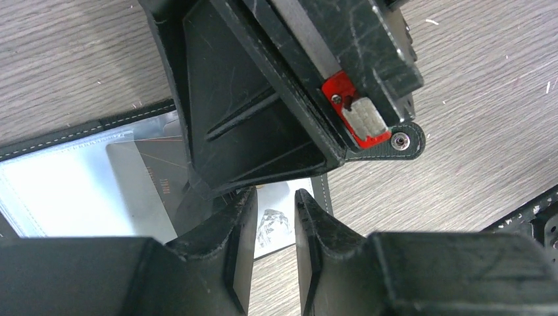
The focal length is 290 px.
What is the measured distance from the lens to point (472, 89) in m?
0.19

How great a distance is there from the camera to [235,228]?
91mm

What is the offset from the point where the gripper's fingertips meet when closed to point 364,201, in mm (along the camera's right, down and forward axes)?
(59, 10, 40)

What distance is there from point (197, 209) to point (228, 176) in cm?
4.3

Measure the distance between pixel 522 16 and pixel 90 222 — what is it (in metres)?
0.28

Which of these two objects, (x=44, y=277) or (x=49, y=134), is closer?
(x=44, y=277)

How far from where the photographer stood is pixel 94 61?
0.400 ft

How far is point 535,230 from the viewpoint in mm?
257

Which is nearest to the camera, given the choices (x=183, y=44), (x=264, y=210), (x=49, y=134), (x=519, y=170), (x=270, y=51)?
(x=270, y=51)

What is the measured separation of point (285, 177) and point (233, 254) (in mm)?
29

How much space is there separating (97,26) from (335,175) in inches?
5.59

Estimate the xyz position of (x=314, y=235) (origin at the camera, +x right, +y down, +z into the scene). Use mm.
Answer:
(11, 22, 83)

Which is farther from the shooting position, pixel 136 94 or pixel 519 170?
pixel 519 170

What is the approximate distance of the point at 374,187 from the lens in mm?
189

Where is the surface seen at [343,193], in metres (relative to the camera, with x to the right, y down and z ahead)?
(0.042, 0.022, 0.183)

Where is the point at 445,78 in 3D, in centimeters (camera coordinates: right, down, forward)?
(10.7, -5.2, 18.1)

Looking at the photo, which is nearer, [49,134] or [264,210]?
[49,134]

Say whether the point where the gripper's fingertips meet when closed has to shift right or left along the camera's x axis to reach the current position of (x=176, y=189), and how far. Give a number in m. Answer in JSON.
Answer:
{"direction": "left", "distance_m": 0.047}

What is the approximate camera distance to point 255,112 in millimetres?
89

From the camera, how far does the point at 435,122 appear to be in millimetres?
189

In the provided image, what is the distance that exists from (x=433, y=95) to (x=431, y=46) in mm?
30

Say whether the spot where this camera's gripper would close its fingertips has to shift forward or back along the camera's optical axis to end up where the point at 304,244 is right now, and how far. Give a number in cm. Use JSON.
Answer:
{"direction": "back", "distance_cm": 6.8}

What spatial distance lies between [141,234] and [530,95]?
0.28m

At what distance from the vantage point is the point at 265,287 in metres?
0.18

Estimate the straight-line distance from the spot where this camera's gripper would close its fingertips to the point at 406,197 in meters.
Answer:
0.11

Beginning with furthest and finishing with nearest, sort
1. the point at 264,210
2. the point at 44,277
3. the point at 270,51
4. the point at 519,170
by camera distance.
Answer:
1. the point at 519,170
2. the point at 264,210
3. the point at 270,51
4. the point at 44,277

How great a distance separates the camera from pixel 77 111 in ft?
0.41
